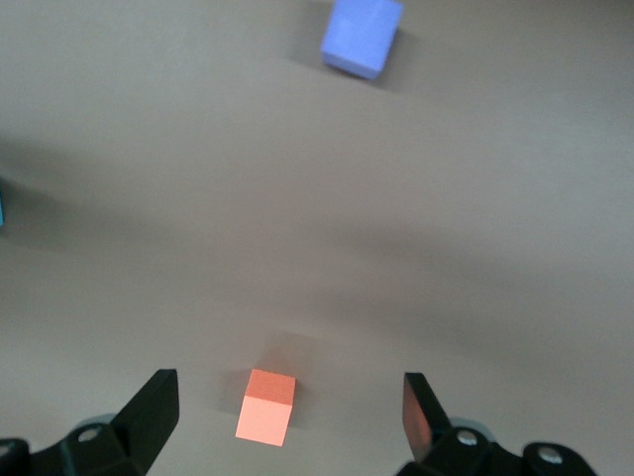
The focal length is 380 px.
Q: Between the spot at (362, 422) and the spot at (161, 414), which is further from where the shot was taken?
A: spot at (362, 422)
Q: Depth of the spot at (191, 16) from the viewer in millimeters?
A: 405
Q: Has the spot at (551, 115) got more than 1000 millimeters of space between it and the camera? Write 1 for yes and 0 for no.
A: 0
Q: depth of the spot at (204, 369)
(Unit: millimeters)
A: 522
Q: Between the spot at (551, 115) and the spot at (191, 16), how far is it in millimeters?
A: 413
